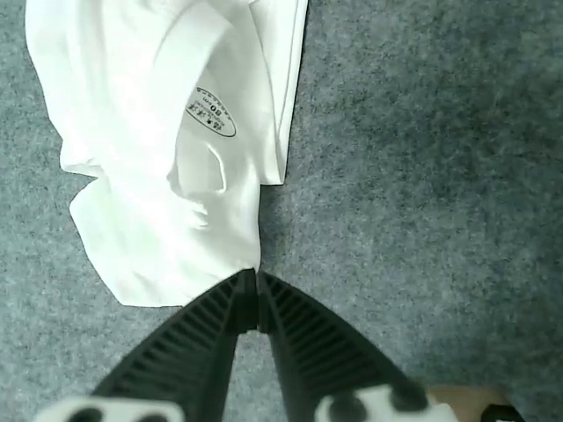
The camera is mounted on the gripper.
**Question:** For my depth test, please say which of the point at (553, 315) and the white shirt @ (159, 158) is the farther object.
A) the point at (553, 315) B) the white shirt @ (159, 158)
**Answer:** A

